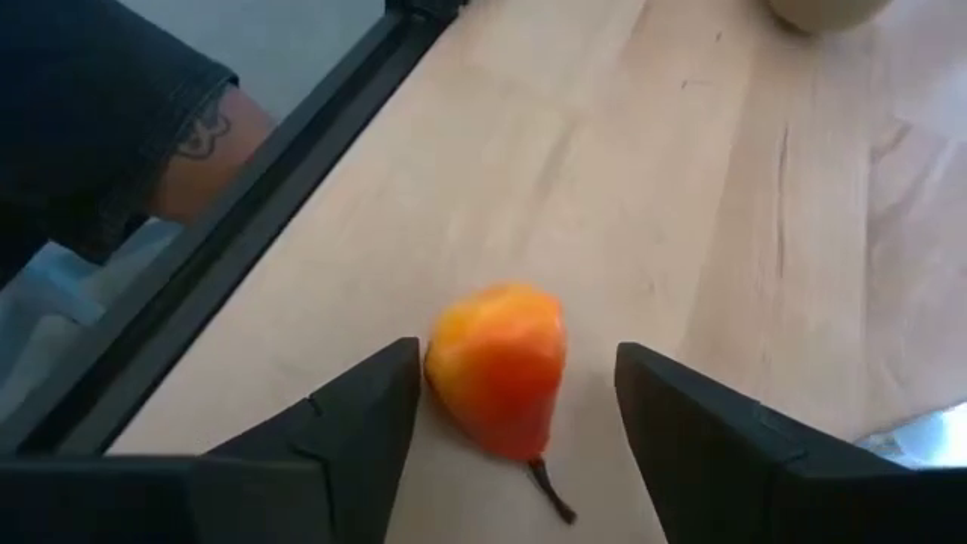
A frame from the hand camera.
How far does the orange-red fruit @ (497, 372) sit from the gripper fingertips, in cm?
1.5 cm
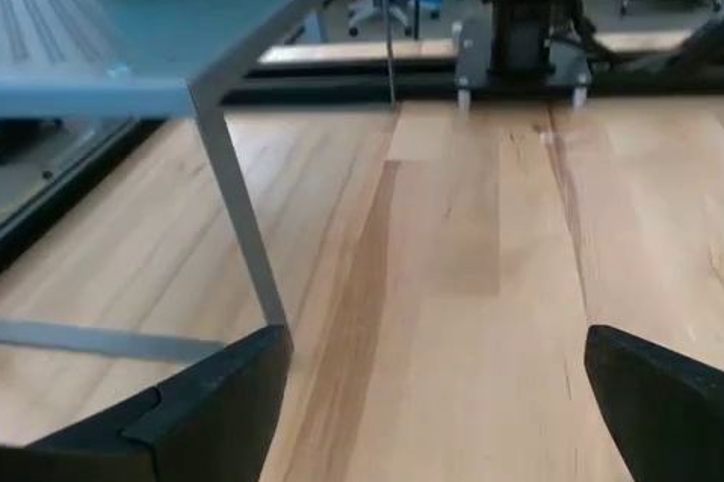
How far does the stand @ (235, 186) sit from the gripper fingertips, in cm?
11.8 cm
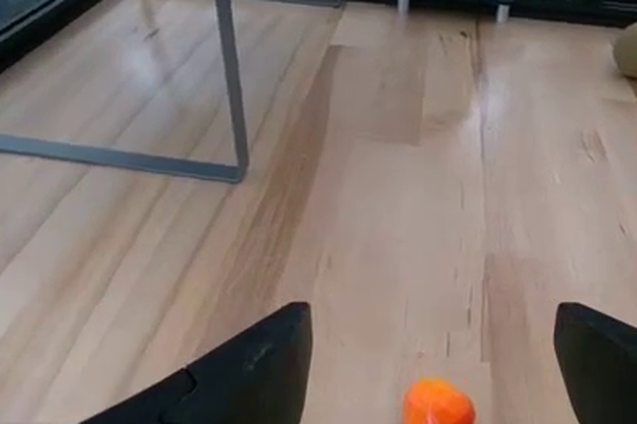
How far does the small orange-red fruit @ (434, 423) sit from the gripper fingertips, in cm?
11.0 cm
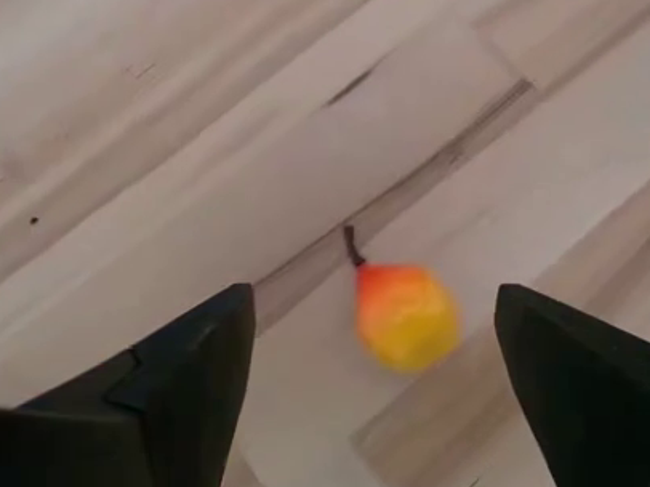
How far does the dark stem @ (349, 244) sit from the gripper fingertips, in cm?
6.6 cm
